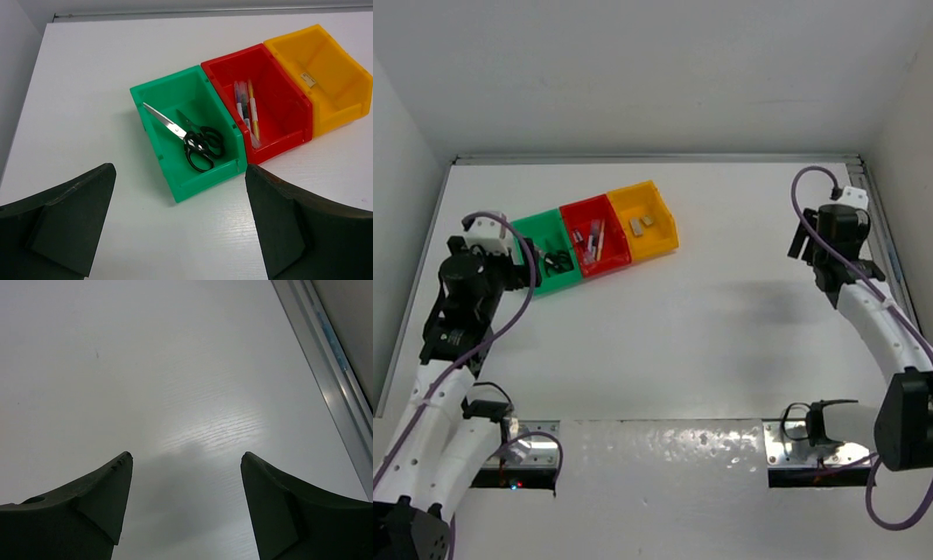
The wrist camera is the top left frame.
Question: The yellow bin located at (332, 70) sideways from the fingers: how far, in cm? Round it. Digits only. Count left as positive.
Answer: -26

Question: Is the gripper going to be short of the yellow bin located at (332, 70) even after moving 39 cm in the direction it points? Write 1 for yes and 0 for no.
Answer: 0

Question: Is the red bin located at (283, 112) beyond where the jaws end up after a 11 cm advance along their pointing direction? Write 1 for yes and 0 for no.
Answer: 1

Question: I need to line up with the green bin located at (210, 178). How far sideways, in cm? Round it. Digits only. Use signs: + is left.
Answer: -4

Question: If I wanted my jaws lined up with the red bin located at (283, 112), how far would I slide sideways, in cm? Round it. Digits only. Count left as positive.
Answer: -16

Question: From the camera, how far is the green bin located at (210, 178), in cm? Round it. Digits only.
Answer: 32

